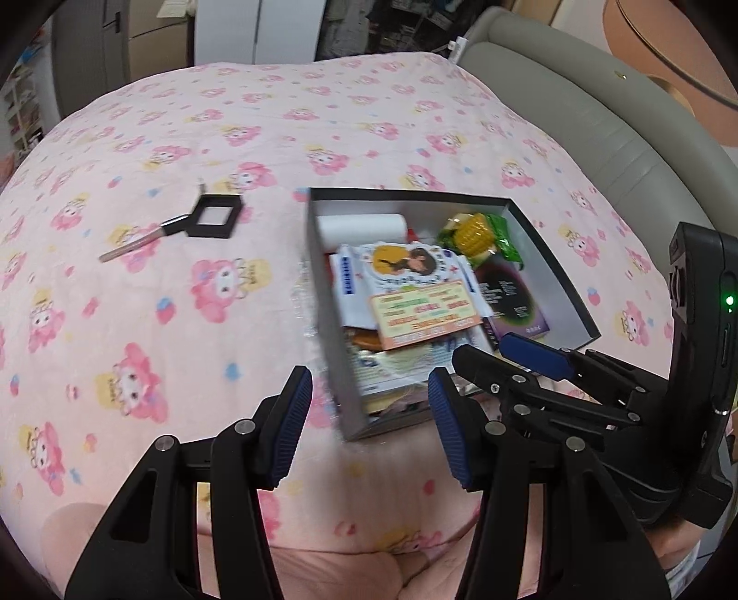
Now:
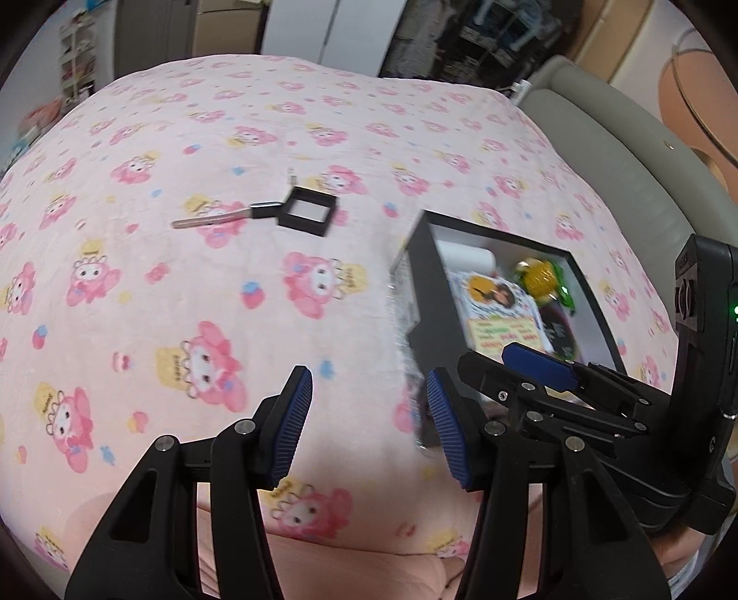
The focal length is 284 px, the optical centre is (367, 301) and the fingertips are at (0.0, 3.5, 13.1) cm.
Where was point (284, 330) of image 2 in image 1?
[192, 339]
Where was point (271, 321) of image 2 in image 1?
[181, 333]
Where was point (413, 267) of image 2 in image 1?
[310, 251]
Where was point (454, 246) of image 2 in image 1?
[353, 218]
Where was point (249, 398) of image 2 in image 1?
[169, 409]
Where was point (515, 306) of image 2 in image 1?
[436, 271]
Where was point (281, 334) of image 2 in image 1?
[189, 344]
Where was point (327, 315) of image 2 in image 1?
[230, 317]
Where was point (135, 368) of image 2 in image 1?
[82, 396]
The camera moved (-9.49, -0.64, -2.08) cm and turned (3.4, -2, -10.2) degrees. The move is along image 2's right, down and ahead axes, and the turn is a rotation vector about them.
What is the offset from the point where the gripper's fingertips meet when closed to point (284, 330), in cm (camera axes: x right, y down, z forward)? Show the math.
Same point in image 1: (192, 339)
Lens distortion: too large to triangulate
Estimated depth: about 28.2 cm
Right of the camera: about -8.5 cm
Down from the camera: about 3.0 cm
Offset = (right, down, depth) - fingertips = (-8.5, 3.0, 28.2) - (0.0, 3.5, 13.1) = (-8.5, -0.5, 15.1) cm
Would the fingertips close on that exact spot? no
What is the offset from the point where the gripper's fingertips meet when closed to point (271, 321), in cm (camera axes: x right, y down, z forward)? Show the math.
Same point in image 1: (181, 333)
Lens distortion: too large to triangulate
Estimated depth: about 28.2 cm
Right of the camera: about -9.9 cm
Down from the camera: about 2.1 cm
Offset = (right, down, depth) - fingertips = (-9.9, 2.1, 28.2) - (0.0, 3.5, 13.1) = (-9.9, -1.4, 15.1) cm
Would the fingertips close on that exact spot? no
